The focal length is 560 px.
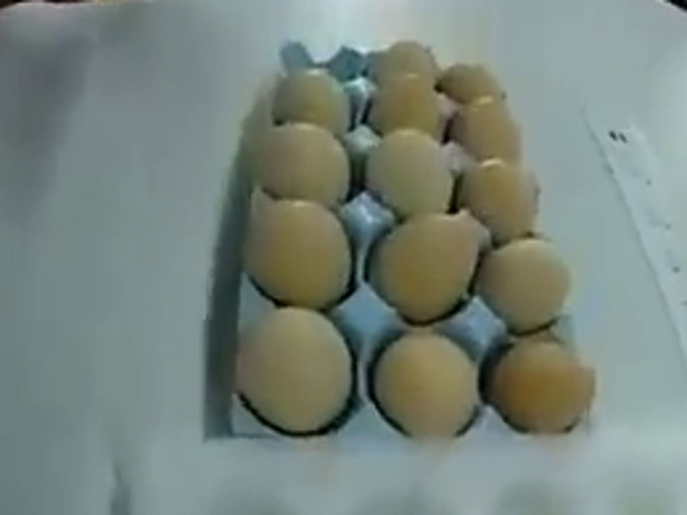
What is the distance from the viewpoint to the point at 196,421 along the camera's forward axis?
0.212 meters

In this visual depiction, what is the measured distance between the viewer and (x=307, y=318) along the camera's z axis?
194 millimetres

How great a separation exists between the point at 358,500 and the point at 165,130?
231 millimetres

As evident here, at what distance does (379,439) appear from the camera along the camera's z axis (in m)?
0.188

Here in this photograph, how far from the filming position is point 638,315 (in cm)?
29.8

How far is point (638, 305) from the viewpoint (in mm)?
302

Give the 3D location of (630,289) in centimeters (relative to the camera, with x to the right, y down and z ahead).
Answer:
(17.4, 1.5, 30.9)

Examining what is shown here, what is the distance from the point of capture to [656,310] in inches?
11.96

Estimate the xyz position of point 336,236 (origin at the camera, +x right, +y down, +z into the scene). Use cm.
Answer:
(-0.3, -0.8, 21.7)

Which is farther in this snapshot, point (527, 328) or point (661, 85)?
point (661, 85)

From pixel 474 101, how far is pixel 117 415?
235mm

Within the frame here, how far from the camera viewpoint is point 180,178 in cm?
28.7

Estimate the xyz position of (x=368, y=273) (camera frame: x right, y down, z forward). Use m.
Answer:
(0.010, 0.007, 0.231)

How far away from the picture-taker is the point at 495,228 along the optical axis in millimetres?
255

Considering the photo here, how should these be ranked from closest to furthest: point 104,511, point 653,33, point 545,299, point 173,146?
point 104,511 < point 545,299 < point 173,146 < point 653,33

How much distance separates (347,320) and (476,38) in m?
0.341

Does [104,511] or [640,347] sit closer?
[104,511]

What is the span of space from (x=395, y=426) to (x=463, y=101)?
0.199 m

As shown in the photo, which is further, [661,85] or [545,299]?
[661,85]

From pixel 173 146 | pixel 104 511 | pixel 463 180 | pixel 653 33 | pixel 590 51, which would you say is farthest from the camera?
pixel 653 33

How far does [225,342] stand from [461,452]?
11.0 cm

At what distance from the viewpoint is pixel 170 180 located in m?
0.285

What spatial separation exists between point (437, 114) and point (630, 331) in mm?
165
